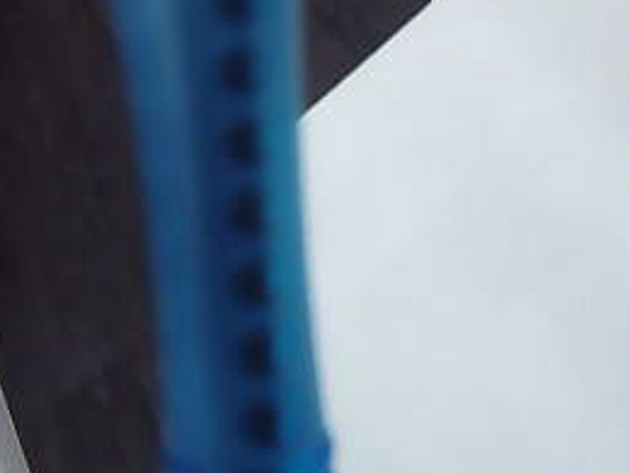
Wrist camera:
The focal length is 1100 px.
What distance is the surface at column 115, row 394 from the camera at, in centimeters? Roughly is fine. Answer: Approx. 144 centimeters.
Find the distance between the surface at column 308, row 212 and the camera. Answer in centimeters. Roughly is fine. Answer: Approx. 51 centimeters.
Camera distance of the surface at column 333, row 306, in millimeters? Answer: Approx. 477 millimeters.
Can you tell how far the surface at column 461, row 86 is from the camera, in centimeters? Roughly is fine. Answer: Approx. 49 centimeters.
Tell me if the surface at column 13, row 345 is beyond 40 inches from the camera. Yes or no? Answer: Yes.
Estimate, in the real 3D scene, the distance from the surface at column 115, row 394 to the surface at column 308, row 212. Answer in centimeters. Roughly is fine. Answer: Approx. 99 centimeters.
